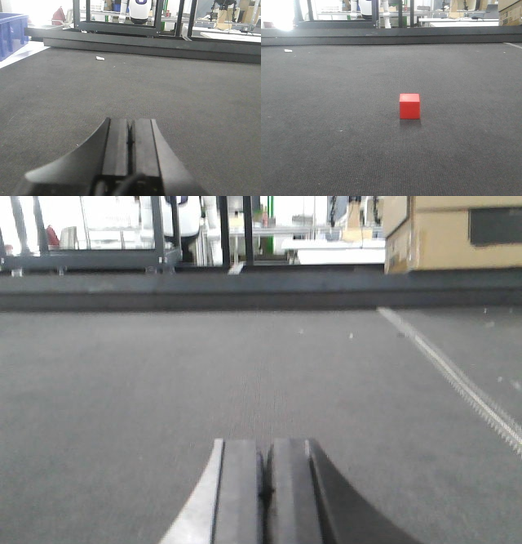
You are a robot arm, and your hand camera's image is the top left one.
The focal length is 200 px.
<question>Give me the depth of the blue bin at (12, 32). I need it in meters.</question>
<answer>Approx. 0.815m.</answer>
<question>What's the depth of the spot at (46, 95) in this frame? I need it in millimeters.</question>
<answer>Approx. 489mm.</answer>
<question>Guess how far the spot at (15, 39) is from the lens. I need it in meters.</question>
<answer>Approx. 0.843m.</answer>
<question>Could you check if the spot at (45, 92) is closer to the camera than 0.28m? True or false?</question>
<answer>False.</answer>
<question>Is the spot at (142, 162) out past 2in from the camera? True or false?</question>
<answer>True.</answer>
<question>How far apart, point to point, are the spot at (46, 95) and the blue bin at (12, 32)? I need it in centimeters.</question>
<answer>Approx. 48.2cm.</answer>
